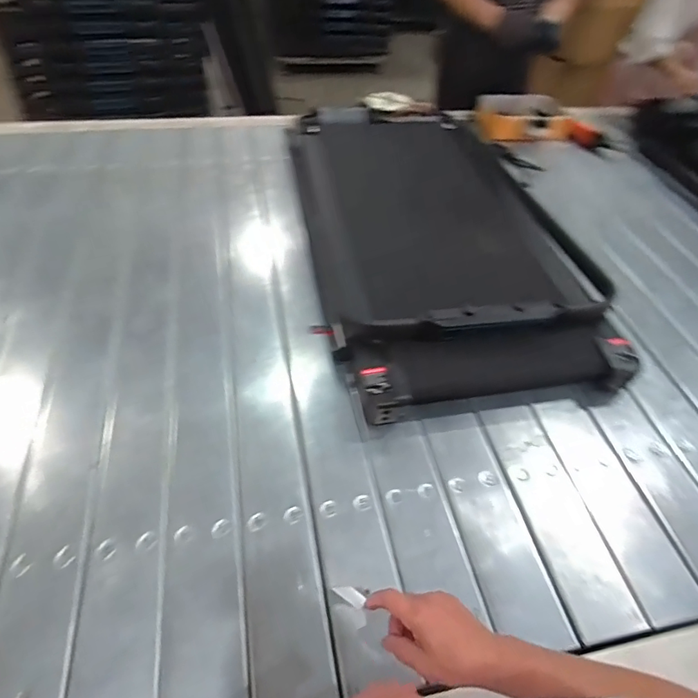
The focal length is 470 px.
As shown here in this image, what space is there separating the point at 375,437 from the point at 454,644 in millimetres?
374

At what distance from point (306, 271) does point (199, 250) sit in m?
0.284

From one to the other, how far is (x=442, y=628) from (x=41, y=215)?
4.279ft

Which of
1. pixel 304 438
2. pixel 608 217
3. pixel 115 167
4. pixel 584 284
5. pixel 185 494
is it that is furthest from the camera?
pixel 115 167

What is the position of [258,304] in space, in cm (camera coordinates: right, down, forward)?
(-19.3, -9.4, 100.7)

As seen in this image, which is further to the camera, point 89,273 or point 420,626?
point 89,273

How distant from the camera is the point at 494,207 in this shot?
44.37 inches

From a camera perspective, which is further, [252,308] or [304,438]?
[252,308]

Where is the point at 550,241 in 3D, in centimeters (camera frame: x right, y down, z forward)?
(45.0, -23.9, 105.4)

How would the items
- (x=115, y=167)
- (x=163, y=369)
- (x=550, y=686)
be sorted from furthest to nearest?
(x=115, y=167) → (x=163, y=369) → (x=550, y=686)

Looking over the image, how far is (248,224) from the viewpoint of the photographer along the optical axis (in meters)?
1.203

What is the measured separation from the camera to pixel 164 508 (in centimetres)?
67.6

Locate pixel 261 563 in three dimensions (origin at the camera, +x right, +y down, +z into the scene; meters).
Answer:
(-0.117, 0.286, 0.630)

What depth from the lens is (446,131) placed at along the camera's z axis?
1.410m

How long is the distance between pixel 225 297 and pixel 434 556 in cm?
66.9

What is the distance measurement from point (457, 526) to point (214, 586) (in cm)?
34.0

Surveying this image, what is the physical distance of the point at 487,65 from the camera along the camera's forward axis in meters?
1.618

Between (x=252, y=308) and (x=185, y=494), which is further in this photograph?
(x=252, y=308)

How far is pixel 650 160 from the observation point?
1.614m

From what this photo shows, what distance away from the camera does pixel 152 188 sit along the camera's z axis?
4.396 feet

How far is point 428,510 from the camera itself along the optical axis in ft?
2.274

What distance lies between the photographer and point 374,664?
1.833 feet

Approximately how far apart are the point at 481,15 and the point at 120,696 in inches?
75.40
